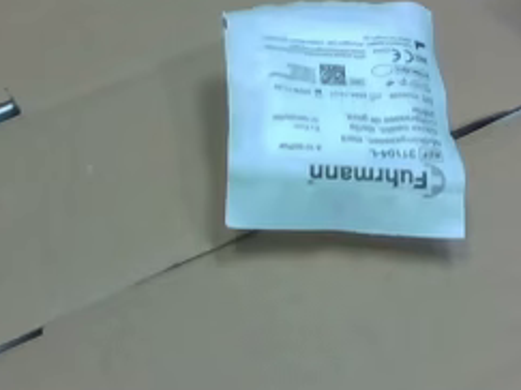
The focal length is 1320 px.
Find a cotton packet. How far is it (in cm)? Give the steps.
Pixel: (339, 121)
Opposite edges: (228, 122), (449, 122)
Size in the image = 449 - 228 = 221 px
Actual size: about 6.9 cm
Depth = focal length * actual size / size in the image = 1320 * 6.9 / 221 = 41.2 cm
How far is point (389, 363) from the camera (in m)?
0.38
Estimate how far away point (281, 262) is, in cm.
39.8
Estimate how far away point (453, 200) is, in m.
0.39
